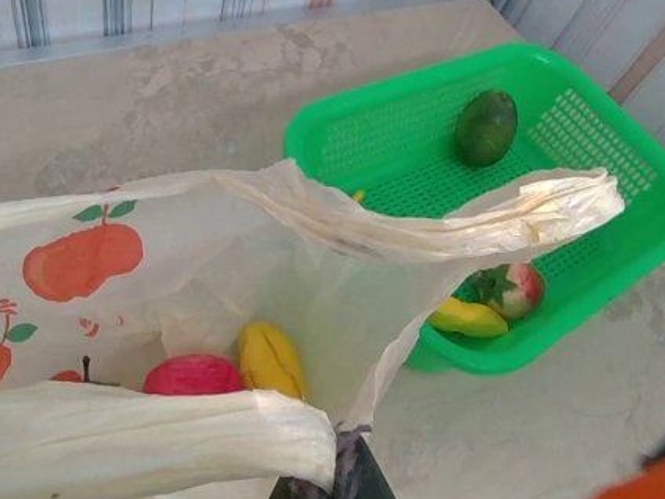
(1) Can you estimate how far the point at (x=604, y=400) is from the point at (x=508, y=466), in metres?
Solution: 0.126 metres
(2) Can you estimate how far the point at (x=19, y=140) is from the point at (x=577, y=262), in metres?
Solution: 0.543 metres
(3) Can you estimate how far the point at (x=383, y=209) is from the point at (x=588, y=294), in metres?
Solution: 0.203 metres
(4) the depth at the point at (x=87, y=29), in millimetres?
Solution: About 631 millimetres from the camera.
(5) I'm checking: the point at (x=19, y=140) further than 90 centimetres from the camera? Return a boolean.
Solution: false
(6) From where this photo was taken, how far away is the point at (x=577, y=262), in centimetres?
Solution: Somewhere near 62.6 centimetres.
